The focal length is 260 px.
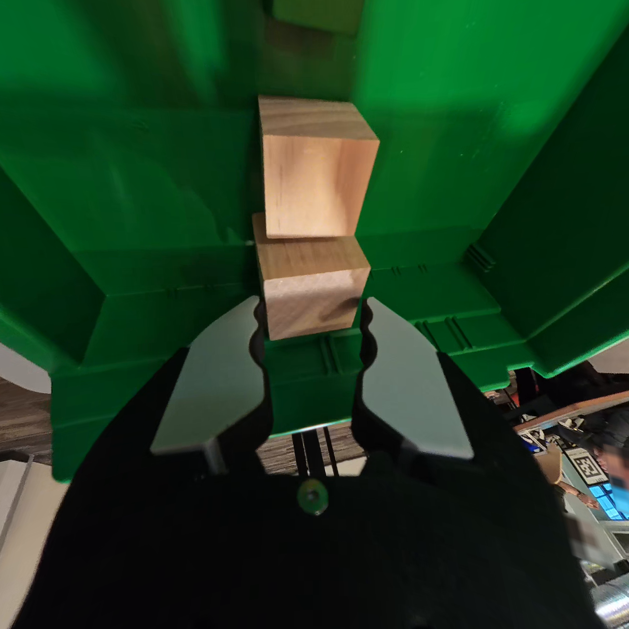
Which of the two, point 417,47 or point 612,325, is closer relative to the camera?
point 417,47

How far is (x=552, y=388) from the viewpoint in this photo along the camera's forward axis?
5.845ft

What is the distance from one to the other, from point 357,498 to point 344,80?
0.467 feet

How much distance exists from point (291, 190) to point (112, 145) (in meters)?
0.078

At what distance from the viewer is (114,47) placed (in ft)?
0.286

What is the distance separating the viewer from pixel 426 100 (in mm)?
120

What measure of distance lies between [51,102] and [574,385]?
2481 mm

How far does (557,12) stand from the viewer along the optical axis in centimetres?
10.5

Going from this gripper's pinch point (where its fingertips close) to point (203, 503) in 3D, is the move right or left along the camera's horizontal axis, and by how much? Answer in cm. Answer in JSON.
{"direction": "left", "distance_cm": 2.0}

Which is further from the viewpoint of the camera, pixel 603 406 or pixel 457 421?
pixel 603 406

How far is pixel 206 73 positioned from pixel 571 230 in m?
0.192

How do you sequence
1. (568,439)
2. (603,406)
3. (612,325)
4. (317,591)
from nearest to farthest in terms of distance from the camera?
(317,591) → (612,325) → (603,406) → (568,439)

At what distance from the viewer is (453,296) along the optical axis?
0.642 ft

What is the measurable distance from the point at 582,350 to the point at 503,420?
131 mm

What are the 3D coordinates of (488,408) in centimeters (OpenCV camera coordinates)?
(4.8, 2.6, 7.3)

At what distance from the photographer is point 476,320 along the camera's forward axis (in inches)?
7.39

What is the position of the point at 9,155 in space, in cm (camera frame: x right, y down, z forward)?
(-11.9, -6.2, 10.3)

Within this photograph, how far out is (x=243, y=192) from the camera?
0.134m

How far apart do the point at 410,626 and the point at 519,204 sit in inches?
8.27

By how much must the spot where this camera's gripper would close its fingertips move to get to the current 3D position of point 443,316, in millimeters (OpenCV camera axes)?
(90, 8, 39)

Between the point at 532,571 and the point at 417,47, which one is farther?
the point at 417,47

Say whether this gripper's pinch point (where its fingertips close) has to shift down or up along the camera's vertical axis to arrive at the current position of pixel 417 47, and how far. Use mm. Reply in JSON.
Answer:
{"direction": "up", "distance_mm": 99}

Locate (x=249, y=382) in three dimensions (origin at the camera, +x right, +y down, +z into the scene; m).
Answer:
(-0.020, 0.021, 0.080)

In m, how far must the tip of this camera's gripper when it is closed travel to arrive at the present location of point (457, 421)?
0.092

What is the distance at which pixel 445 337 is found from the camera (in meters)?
0.177

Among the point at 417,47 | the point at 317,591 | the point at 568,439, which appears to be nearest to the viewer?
the point at 317,591

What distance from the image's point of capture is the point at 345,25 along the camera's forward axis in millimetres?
75
